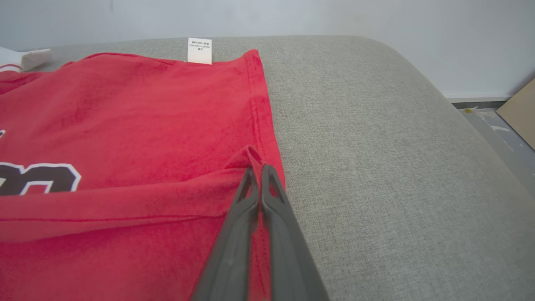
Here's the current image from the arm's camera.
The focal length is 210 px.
Looking at this photo, is the label or the cushion farther from where the picture was taken? the label
Is the label small enough across to fit a 5 centimetres opening? (yes/no) yes
What is the depth value of the garment? Measure in cm. No need to be exact. roughly 18 centimetres
